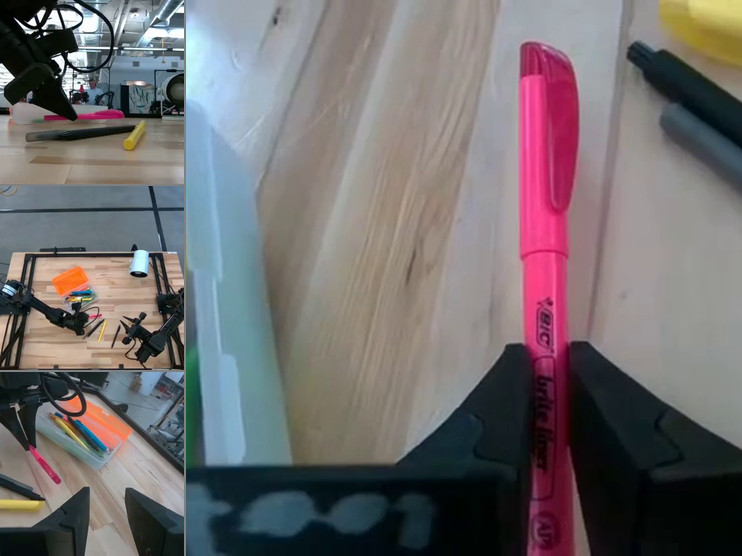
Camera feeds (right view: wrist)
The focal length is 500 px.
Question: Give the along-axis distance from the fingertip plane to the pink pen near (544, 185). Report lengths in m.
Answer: 0.018m

